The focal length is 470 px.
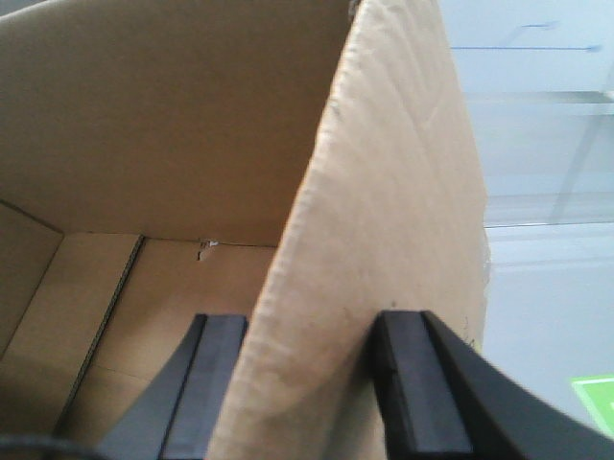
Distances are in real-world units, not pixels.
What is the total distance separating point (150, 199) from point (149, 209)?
18 mm

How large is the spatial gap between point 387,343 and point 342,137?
44 millimetres

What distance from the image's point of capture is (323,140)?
0.100 m

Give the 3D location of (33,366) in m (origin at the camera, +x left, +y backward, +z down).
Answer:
(0.230, -0.405, 0.129)

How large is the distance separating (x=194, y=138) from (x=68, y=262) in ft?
0.807

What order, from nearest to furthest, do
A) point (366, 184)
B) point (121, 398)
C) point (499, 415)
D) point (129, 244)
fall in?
point (499, 415) < point (366, 184) < point (121, 398) < point (129, 244)

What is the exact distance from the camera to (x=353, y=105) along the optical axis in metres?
0.108

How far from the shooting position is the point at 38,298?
446 mm

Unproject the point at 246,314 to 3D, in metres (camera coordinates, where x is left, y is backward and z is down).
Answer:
(0.047, -0.370, 0.078)

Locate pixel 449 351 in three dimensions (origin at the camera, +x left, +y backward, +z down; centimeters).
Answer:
(-2.6, -8.8, 2.5)

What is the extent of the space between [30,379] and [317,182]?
1.333 feet

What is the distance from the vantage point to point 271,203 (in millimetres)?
350

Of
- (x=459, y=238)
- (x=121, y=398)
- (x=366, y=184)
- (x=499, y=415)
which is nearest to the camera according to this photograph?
(x=499, y=415)

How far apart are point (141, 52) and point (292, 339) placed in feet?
0.643

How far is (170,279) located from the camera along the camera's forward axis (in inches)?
16.39

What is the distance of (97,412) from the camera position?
363 mm

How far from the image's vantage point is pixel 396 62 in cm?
12.9

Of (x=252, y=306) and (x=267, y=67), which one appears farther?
(x=252, y=306)

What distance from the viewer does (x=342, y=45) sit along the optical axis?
0.638ft

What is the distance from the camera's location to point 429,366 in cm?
8.8

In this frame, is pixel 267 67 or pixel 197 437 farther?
pixel 267 67

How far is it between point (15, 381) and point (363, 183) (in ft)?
1.360

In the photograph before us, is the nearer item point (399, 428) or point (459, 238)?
point (399, 428)
